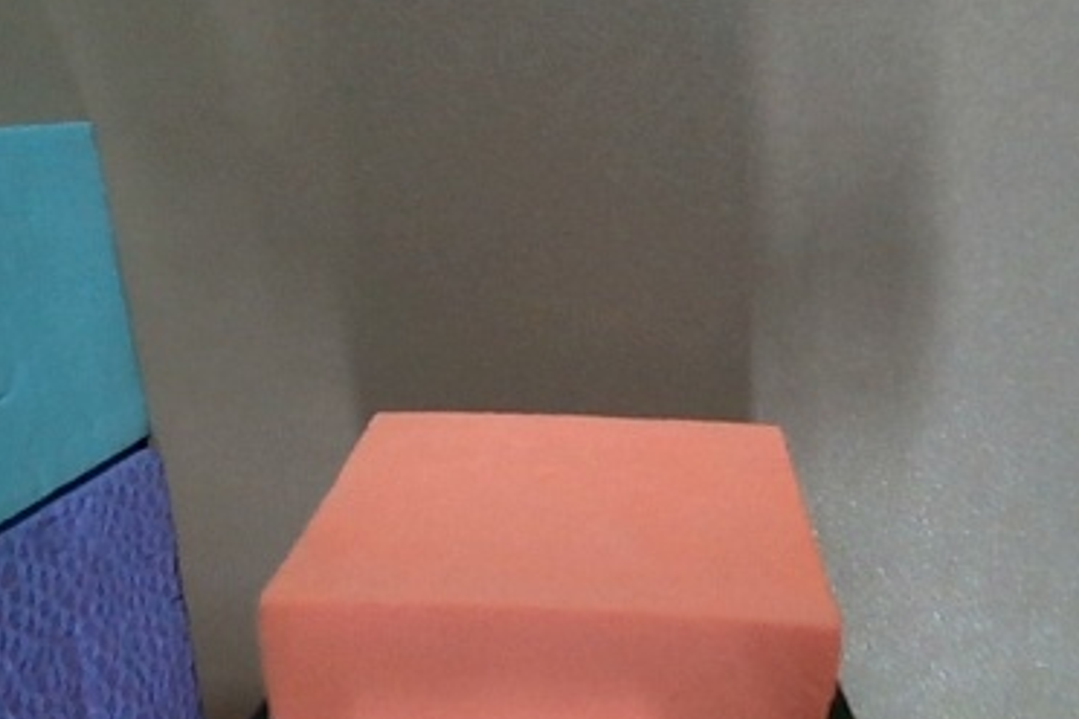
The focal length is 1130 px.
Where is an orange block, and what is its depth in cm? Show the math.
Location: (552, 630)
Edges: (268, 681), (833, 681)
Size in pixels = 833 - 268 = 565 px
True size: about 5.9 cm
Depth = focal length * true size / size in pixels = 1130 * 5.9 / 565 = 11.8 cm
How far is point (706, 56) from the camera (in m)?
0.188
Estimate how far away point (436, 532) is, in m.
0.130
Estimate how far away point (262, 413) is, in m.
0.206
